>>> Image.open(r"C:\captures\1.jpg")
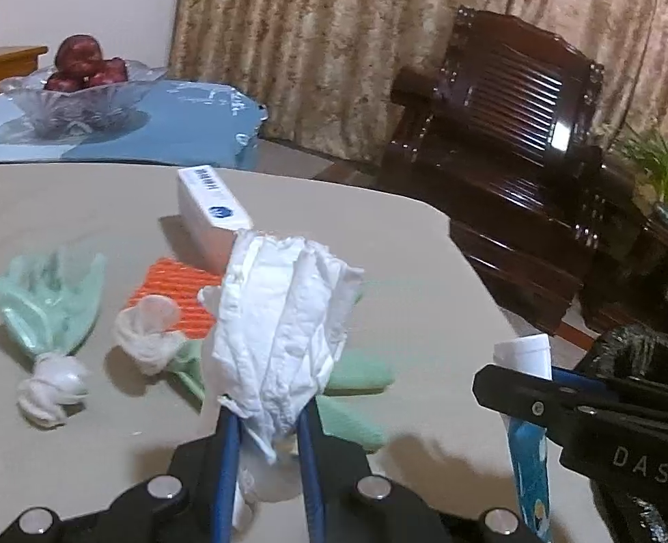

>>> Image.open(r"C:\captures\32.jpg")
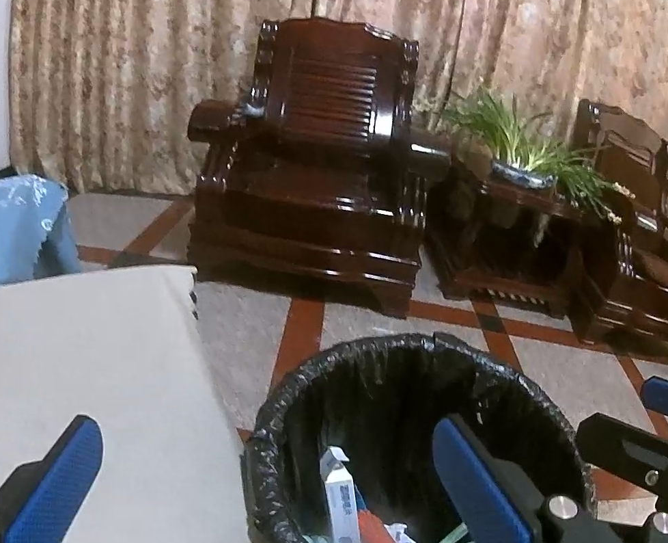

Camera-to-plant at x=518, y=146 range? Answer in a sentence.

Seen from the camera, the plant at x=518, y=146 lies at a depth of 154.1 cm.

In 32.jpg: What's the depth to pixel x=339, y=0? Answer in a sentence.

Pixel x=339, y=0 appears at a camera distance of 166.7 cm.

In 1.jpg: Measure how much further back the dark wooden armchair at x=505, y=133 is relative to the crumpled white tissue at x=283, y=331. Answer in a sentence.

The dark wooden armchair at x=505, y=133 sits deeper in the scene than the crumpled white tissue at x=283, y=331, by 153.2 cm.

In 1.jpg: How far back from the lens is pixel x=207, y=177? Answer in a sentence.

The z-distance from the camera to pixel x=207, y=177 is 33.5 cm.

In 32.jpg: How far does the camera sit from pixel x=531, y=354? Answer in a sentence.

The depth of pixel x=531, y=354 is 143.4 cm.

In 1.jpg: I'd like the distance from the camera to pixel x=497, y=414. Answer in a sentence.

Seen from the camera, pixel x=497, y=414 lies at a depth of 27.0 cm.

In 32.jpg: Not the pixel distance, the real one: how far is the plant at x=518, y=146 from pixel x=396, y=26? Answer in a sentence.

distance from the plant at x=518, y=146 to pixel x=396, y=26 is roughly 81.1 cm

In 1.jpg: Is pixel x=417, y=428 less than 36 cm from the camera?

yes

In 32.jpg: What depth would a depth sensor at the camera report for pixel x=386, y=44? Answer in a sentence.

Seen from the camera, pixel x=386, y=44 lies at a depth of 167.6 cm.

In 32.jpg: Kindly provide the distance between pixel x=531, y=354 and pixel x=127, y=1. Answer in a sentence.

The distance from pixel x=531, y=354 to pixel x=127, y=1 is 247.3 cm.

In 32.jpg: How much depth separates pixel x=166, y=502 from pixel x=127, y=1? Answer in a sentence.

The distance from the camera to pixel x=127, y=1 exceeds that to pixel x=166, y=502 by 138.6 cm.

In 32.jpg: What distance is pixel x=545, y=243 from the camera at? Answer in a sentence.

Relative to the camera, pixel x=545, y=243 sits at a depth of 202.8 cm.

